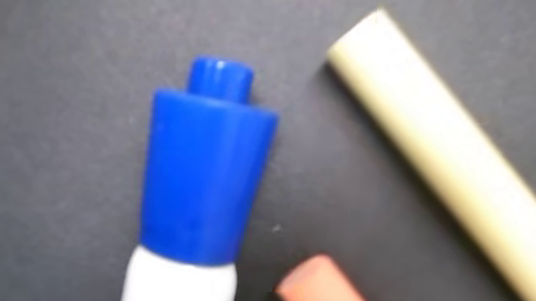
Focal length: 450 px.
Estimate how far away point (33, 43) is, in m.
0.078
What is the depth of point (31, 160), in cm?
8.2
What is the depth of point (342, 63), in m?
0.068
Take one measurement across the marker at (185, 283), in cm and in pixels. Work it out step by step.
Actual span ≈ 1.6 cm
Edges: (127, 274), (233, 292)
Apparent span = √((233 − 127)² + (292 − 274)²) = 108 px
